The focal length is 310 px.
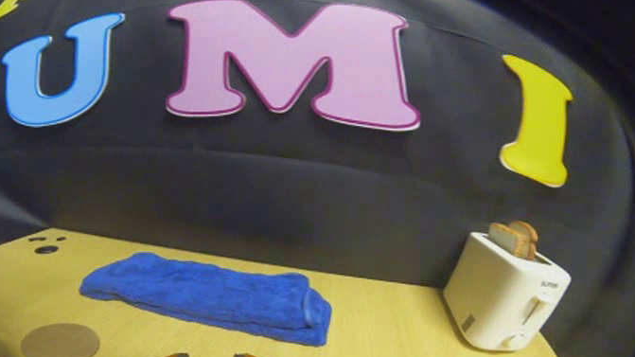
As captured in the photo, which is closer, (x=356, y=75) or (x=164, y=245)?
(x=356, y=75)

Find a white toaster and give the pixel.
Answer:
(503, 291)

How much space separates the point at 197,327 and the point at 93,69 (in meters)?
0.509

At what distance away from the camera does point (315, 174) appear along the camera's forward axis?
1.545 feet

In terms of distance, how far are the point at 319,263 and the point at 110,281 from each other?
13.85 inches

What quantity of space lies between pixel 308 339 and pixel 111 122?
493 millimetres

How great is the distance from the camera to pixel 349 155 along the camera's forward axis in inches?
18.25

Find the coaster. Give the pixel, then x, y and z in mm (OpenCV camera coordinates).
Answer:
(61, 345), at (-266, 195, 187)

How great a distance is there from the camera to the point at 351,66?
0.429 meters

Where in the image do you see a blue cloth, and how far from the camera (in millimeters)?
(214, 294), 351 millimeters

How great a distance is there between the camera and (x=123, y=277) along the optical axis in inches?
13.17

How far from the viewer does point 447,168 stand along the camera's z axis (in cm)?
46.7

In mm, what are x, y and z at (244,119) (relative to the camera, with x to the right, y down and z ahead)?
(-103, -103, 444)

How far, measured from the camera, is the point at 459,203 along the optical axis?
0.482 m

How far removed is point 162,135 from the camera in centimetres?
44.3

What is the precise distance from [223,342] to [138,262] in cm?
21.5

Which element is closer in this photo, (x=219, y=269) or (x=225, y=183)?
(x=219, y=269)

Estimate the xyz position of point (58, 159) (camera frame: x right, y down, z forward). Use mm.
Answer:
(-490, -77, 437)

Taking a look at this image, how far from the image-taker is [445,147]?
0.459m
